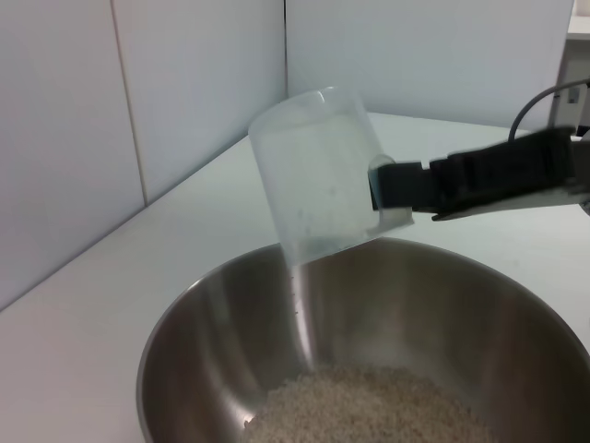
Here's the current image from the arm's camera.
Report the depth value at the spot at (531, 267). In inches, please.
The camera is 19.4 inches from the spot at (531, 267).

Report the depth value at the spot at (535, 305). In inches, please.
The camera is 12.6 inches from the spot at (535, 305).

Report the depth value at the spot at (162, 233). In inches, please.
The camera is 22.2 inches from the spot at (162, 233).

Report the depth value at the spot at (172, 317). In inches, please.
The camera is 12.4 inches from the spot at (172, 317).

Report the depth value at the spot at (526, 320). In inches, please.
The camera is 12.7 inches from the spot at (526, 320).

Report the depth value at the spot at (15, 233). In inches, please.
The camera is 18.1 inches from the spot at (15, 233).

